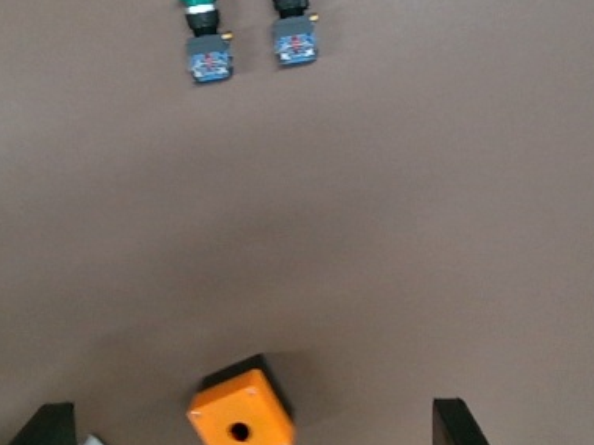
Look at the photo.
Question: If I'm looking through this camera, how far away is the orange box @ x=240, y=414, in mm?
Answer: It's roughly 585 millimetres from the lens.

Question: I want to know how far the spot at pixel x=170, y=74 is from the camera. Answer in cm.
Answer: Roughly 55.5 centimetres from the viewpoint.

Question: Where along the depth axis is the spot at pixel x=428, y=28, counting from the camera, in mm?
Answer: Somewhere near 530 millimetres.

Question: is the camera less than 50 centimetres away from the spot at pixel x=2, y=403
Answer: No.

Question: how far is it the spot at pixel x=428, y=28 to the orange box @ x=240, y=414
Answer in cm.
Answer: Roughly 39.6 centimetres.

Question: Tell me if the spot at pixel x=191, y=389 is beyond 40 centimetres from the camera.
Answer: Yes.

